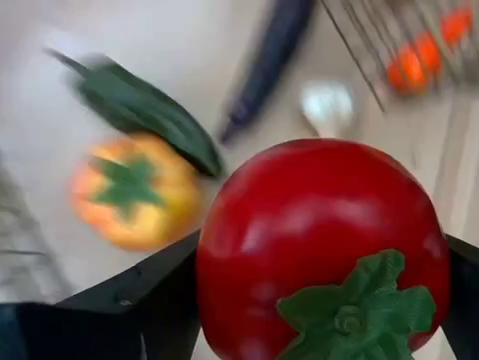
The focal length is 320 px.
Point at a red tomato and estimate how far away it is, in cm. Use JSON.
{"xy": [322, 203], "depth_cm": 7.0}
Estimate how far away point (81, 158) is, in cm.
25.9
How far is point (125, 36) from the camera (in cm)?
28.0
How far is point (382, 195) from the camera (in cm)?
7.3
